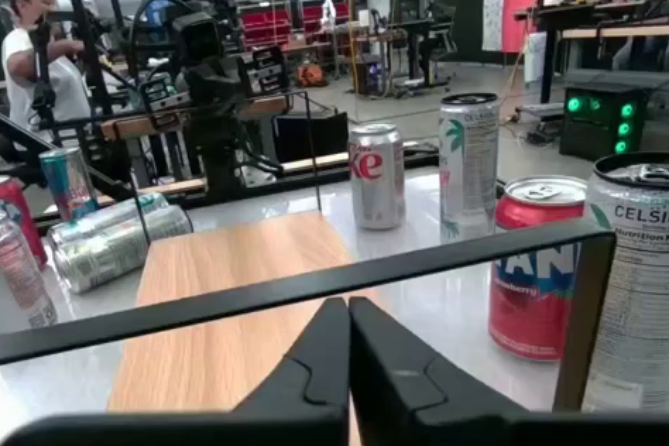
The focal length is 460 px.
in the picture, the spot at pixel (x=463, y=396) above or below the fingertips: Below.
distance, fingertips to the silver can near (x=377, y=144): 445 millimeters.
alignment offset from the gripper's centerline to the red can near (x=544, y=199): 165 millimeters right and 28 millimeters down.
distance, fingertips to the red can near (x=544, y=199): 286 millimeters.
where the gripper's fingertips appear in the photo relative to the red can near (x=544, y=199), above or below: Below.
